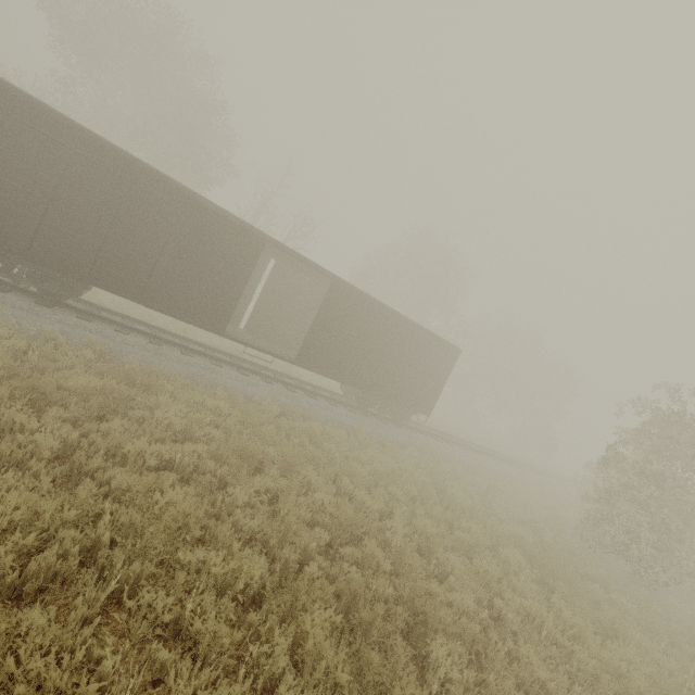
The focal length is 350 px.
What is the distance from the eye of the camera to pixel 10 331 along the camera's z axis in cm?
768

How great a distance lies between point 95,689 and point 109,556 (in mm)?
1589

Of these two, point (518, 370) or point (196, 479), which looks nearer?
point (196, 479)

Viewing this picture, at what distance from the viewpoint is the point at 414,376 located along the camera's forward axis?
52.8 ft

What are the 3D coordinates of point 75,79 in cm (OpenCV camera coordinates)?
(-1693, -1666, 2162)

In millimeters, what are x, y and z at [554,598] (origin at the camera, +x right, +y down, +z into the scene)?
(4221, 5129, 7090)

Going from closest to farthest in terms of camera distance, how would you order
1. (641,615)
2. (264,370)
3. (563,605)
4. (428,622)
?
(428,622) < (563,605) < (641,615) < (264,370)

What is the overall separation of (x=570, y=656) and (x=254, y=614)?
586cm

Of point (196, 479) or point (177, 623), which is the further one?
point (196, 479)

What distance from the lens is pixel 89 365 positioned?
857cm

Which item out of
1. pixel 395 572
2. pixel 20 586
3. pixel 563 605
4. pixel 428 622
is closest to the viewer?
pixel 20 586

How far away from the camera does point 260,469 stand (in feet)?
26.1

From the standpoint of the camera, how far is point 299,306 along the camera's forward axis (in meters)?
16.2

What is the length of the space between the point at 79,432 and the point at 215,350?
862 cm

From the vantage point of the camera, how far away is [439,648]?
4.42 metres

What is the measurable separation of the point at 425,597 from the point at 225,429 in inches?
209

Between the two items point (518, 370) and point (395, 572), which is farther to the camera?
point (518, 370)

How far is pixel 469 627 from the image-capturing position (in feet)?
17.9

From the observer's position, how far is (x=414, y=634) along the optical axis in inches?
193

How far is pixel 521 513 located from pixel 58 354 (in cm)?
1526

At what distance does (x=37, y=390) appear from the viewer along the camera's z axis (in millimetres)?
5828

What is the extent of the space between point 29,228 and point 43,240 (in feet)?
1.20

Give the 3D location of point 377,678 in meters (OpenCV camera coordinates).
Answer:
(0.30, 3.34, 3.51)
